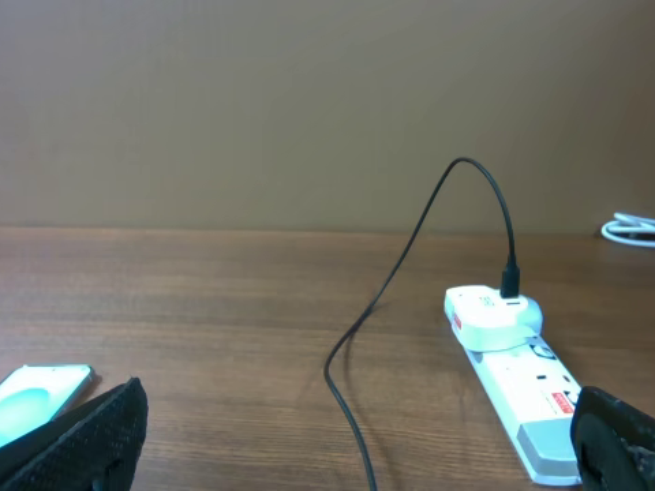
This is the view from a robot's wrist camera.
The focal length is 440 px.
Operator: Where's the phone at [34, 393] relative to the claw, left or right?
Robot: left
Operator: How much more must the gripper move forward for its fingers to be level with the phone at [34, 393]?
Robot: approximately 0.190 m
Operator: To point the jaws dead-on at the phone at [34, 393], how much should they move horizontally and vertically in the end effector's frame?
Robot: left: 0.255 m, then down: 0.177 m
